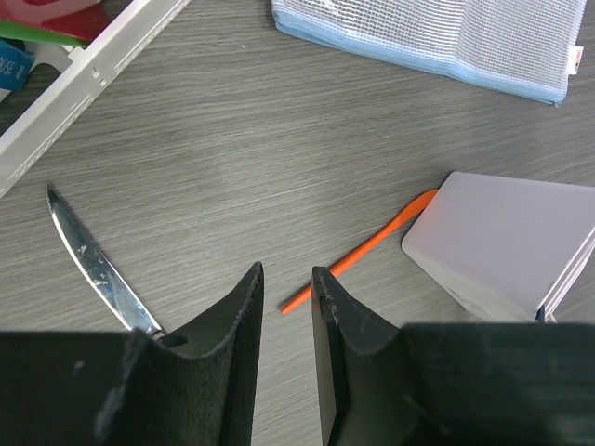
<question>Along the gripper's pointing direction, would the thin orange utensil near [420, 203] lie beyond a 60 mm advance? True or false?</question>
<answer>true</answer>
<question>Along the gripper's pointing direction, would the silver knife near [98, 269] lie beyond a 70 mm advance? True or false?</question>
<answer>false</answer>
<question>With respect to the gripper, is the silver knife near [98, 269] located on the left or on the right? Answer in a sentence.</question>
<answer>With the gripper as reference, the silver knife near [98, 269] sits to the left.</answer>
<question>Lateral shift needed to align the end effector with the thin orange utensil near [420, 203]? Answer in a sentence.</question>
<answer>Measured sideways from the fingers, the position of the thin orange utensil near [420, 203] is 0.116 m to the right.</answer>
